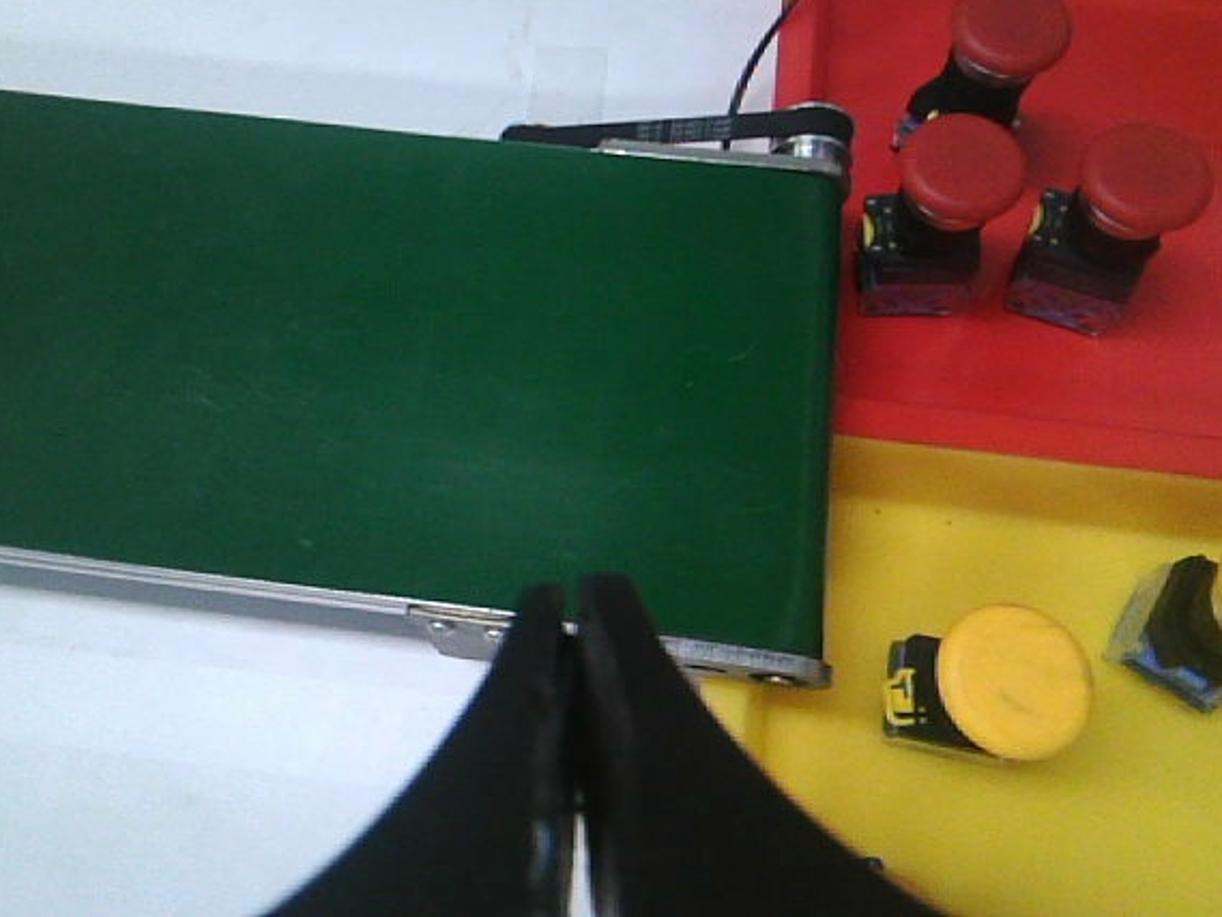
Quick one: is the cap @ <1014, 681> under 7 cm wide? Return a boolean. true
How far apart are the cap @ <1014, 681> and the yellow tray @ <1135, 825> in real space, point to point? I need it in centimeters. 9.9 cm or so.
